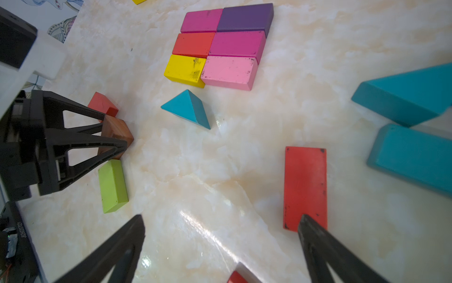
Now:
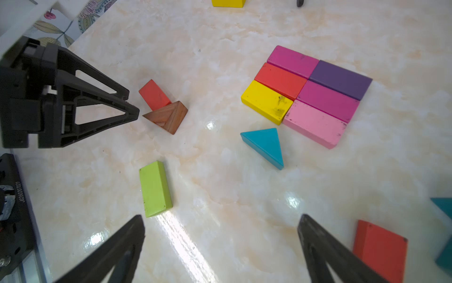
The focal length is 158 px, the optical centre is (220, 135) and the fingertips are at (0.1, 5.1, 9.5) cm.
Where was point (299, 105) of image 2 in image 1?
[211, 59]
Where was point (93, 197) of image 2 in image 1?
[71, 214]
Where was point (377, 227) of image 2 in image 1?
[294, 148]
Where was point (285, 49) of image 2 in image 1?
[193, 13]
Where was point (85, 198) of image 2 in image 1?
[66, 217]
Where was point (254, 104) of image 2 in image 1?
[175, 76]
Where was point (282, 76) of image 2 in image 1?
[193, 40]
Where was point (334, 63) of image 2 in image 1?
[240, 4]
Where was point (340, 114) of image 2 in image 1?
[248, 51]
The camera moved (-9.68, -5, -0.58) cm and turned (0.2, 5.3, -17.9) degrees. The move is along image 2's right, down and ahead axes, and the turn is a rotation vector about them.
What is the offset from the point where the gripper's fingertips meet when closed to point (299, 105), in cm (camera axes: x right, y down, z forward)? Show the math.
Same point in image 1: (211, 59)
Lens distortion: small
With the camera's turn undone = (211, 59) rotated by (-0.2, -5.3, 17.9) degrees = (220, 58)
Shift in x = 220 - 299 = -79 px
Pixels from centre = 220 - 220 = 0 px
Depth = (focal length * move right - pixels from centre * move ahead) / shift = (158 * (-9.68) - 0 * (-0.58)) / (-79) = (-1529.44 - 0) / (-79) = -1529.44 / (-79) = 19.4 cm
Right of the camera ≈ 9.7 cm
Down from the camera ≈ -3.5 cm
Offset = (right, down, depth) - fingertips = (9.7, -3.5, 19.4) - (0.1, 5.1, 9.5) = (9.6, -8.6, 9.9) cm
Between the fingers? no
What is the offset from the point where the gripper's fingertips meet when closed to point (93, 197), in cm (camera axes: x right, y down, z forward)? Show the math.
Same point in image 1: (71, 214)
Lens distortion: small
With the camera's turn undone = (71, 214) rotated by (-0.2, -5.3, 17.9) degrees = (21, 166)
Shift in x = 21 - 93 = -72 px
Pixels from centre = 21 - 220 = -199 px
Depth = (focal length * move right - pixels from centre * move ahead) / shift = (158 * (-9.68) - (-199) * (-0.58)) / (-72) = (-1529.44 - 115.42) / (-72) = -1644.86 / (-72) = 22.8 cm
Right of the camera ≈ -18.4 cm
Down from the camera ≈ 8.3 cm
Offset = (right, down, depth) - fingertips = (-18.4, 8.3, 22.8) - (0.1, 5.1, 9.5) = (-18.5, 3.2, 13.3) cm
Between the fingers? no
